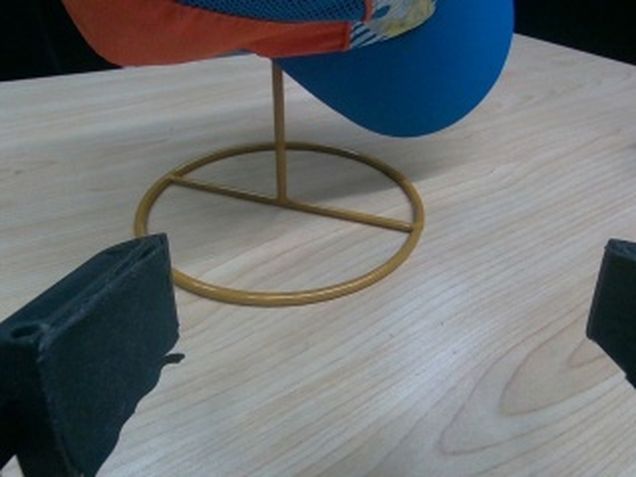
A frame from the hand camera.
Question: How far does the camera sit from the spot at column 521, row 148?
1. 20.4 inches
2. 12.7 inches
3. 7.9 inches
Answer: 2

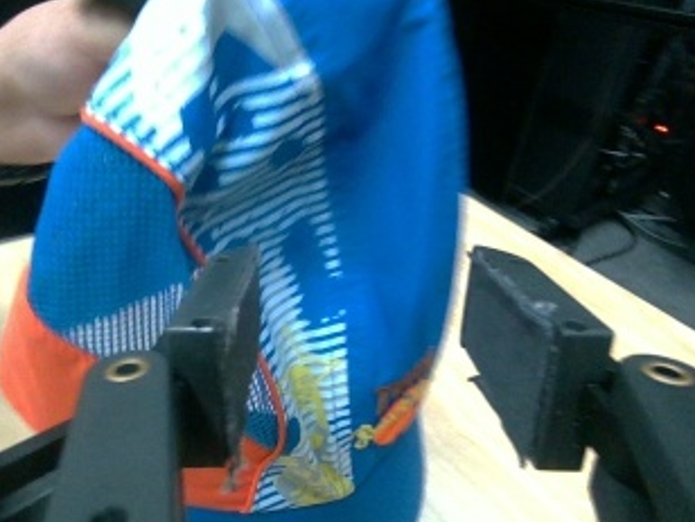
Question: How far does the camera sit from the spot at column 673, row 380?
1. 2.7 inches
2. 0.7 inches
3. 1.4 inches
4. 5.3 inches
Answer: 1

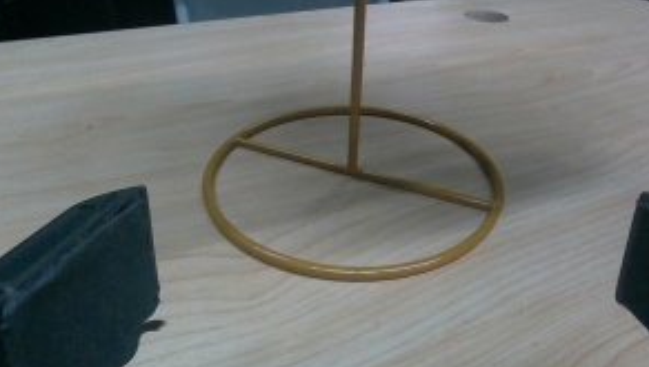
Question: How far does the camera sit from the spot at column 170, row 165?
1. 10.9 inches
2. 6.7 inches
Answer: 1

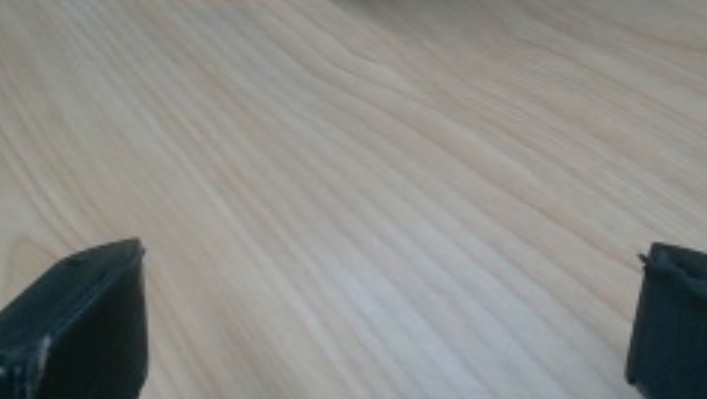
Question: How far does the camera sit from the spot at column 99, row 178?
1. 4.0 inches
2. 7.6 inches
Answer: 2

